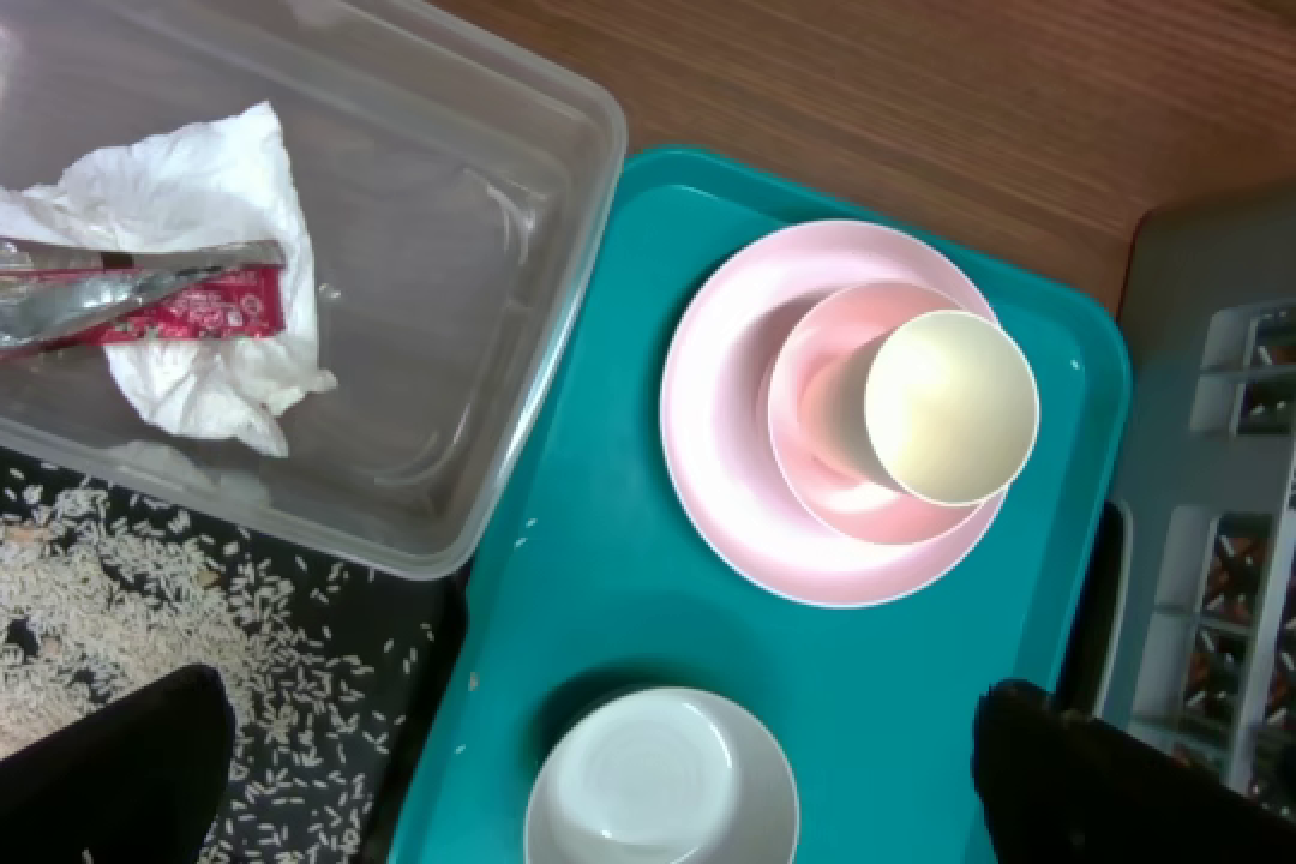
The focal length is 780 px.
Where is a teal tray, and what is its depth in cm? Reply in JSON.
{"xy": [613, 610], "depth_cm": 37.5}
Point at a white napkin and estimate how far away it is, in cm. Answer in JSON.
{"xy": [190, 190], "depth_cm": 31.9}
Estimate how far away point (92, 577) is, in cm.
33.6
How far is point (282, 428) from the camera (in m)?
0.35
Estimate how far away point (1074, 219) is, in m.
0.42
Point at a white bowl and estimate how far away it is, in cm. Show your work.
Pixel: (666, 783)
Edge pixels: (538, 776), (793, 776)
Apparent span = 793 − 538 = 255 px
Real span ≈ 11.7 cm
Depth = focal length × real span / apparent span = 780 × 11.7 / 255 = 35.8 cm
